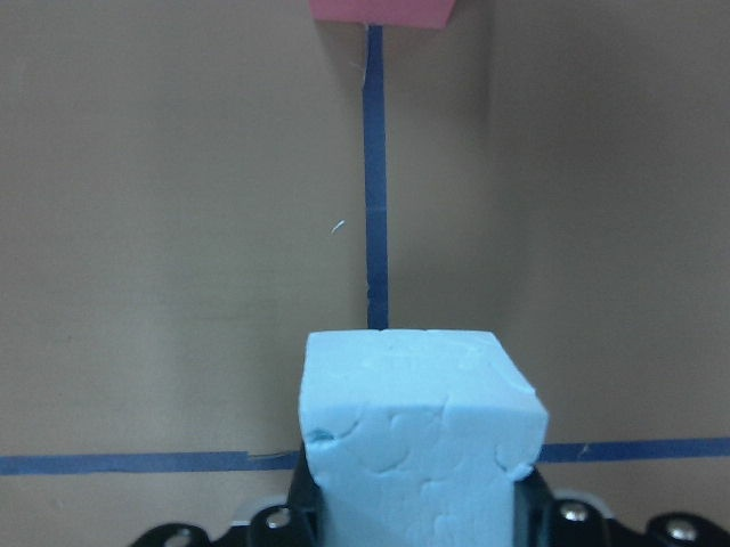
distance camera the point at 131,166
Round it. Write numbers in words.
twenty-four centimetres
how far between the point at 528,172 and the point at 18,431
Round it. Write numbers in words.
twenty-seven centimetres
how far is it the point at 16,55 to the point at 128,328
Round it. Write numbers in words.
thirteen centimetres
